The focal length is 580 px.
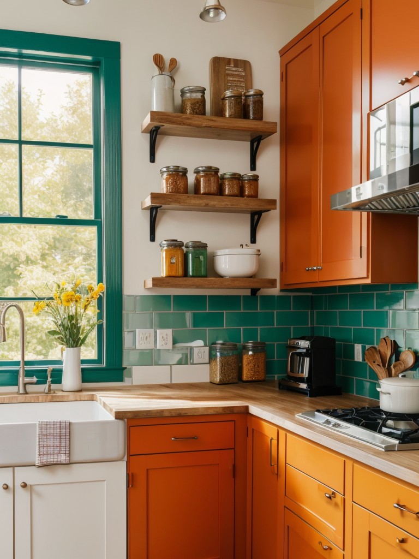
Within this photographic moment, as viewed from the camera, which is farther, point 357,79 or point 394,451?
point 357,79

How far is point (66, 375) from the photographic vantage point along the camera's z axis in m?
2.89

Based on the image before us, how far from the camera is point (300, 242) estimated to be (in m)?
3.05

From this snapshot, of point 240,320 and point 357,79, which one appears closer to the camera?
point 357,79

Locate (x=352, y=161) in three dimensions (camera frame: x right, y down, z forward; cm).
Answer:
(62, -51, 252)

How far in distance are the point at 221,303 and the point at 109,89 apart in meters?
1.30

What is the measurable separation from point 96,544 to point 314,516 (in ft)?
3.06

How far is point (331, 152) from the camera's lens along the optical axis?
8.87ft

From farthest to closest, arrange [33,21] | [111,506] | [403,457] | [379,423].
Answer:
[33,21]
[111,506]
[379,423]
[403,457]

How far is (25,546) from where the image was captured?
2.29 meters

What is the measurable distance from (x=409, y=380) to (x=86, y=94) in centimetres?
222

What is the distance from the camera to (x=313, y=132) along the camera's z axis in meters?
2.89

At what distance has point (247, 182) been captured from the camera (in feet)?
10.2

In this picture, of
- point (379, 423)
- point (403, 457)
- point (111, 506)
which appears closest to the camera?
point (403, 457)

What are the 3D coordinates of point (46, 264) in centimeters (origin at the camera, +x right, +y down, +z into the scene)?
(-86, -8, 306)

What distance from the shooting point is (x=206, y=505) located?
2498 mm

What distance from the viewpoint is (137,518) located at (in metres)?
2.40

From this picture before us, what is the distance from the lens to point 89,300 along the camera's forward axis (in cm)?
291

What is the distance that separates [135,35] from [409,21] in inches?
61.2

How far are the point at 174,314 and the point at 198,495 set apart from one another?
100cm

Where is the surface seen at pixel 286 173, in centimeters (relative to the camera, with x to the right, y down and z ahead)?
(43, -59, 326)

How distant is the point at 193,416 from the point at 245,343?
824 mm

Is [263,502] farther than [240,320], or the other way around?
[240,320]
